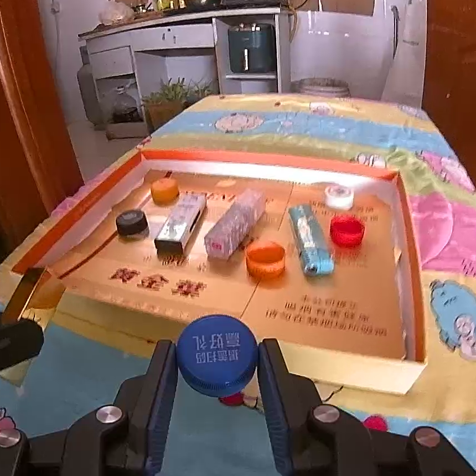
With two side-by-side cameras at this spot, which would have the smaller pixel offset between views: the blue cap located at (217, 348) or the orange cap located at (264, 255)?

The orange cap.

Adding atmospheric haze in post, where far objects fade toward gray, which of the blue cap located at (217, 348) or the orange cap located at (264, 255) would fade more toward gray?

The orange cap.

